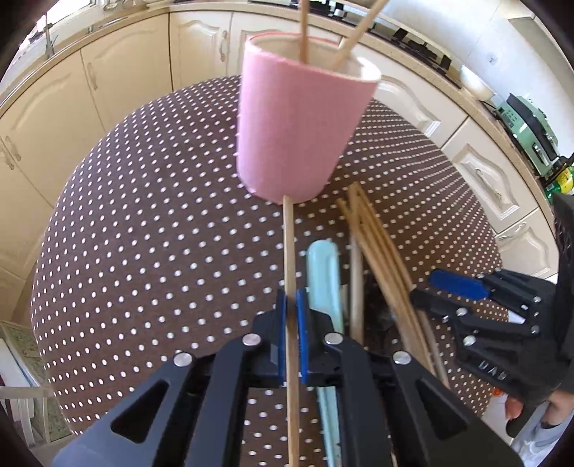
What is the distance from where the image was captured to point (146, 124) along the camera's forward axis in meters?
0.179

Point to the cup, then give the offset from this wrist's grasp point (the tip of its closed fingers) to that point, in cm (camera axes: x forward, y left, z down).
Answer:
(298, 133), offset (-2.3, -0.6, -9.1)

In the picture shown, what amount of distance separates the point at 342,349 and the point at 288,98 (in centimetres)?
11.0

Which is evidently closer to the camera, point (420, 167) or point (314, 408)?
point (314, 408)

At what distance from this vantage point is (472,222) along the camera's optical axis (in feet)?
0.754

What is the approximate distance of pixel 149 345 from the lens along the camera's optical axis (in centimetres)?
10.8

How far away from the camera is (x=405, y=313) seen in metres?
0.142

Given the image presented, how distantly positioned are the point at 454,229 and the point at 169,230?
29.5 centimetres

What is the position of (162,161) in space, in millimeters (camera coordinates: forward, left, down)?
(164, 112, -70)

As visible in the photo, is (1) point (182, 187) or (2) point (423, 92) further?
(2) point (423, 92)

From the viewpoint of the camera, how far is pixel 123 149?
0.160m

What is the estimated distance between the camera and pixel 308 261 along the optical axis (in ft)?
0.500

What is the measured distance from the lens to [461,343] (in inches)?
3.97

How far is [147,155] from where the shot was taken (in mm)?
163

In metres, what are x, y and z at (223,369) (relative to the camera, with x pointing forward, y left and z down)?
(0.061, 0.021, 0.042)

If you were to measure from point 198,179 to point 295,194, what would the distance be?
80 millimetres

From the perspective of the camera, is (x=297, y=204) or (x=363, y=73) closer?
(x=363, y=73)

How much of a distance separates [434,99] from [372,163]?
460 mm
